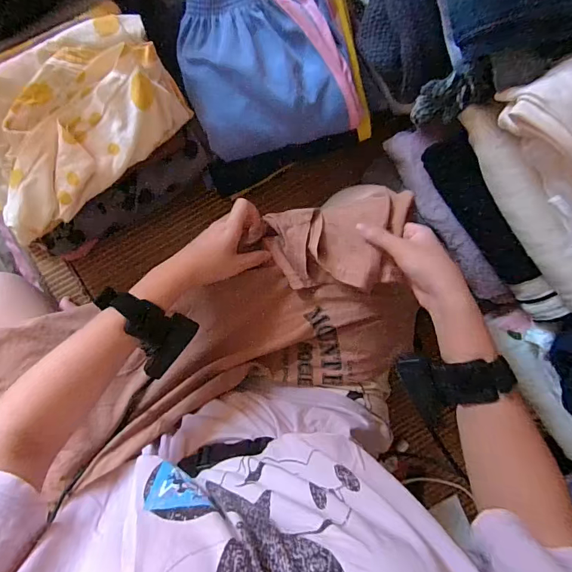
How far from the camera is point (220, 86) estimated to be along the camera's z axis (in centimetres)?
46.4

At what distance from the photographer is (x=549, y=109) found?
35.2cm

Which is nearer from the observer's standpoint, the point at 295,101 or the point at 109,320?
the point at 109,320

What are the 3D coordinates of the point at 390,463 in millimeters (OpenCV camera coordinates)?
(147, 256, 630)

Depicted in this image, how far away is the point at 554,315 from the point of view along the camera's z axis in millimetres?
482

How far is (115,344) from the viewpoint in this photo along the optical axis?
357mm

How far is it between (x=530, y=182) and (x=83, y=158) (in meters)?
0.464

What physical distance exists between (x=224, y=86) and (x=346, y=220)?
22.2 centimetres

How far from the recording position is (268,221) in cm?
48.9

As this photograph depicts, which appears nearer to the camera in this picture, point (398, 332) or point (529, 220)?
point (529, 220)

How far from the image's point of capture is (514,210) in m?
0.442

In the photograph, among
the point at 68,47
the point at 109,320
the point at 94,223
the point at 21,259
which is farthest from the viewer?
the point at 21,259

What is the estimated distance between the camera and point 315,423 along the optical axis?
46.4 cm

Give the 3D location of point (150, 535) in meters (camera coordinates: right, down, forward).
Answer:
(-0.080, 0.144, 0.241)

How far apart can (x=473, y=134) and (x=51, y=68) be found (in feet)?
1.509

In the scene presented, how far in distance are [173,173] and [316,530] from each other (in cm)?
41.5

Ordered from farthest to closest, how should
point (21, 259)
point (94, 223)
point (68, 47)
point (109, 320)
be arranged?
point (21, 259) > point (94, 223) > point (68, 47) > point (109, 320)

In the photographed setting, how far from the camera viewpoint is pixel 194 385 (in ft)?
1.615

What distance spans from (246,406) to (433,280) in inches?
9.87

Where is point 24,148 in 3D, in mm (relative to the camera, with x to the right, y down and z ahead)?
(-282, -148, 388)

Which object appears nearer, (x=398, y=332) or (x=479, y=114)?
(x=479, y=114)

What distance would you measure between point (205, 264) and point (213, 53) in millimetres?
269

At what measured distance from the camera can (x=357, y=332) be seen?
0.505 metres
